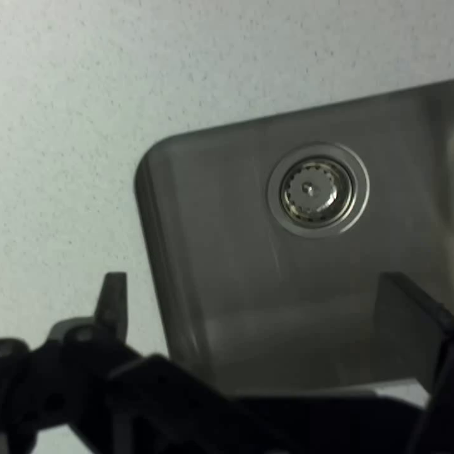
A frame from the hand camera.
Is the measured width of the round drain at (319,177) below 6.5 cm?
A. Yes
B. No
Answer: B
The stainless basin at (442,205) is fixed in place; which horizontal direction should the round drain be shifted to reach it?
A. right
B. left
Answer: A
